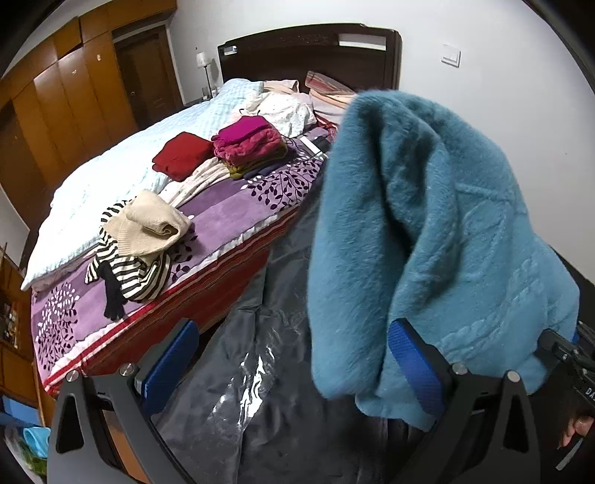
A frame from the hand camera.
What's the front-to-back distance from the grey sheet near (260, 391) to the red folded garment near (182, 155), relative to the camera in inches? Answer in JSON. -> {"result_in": 25.2}
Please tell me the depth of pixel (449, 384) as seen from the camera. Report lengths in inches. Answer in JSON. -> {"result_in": 2.2}
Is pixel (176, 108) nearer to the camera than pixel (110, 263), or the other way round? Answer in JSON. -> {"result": "pixel (110, 263)"}
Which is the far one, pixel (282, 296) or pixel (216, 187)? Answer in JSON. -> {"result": "pixel (216, 187)"}
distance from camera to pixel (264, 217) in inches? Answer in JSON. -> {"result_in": 31.2}
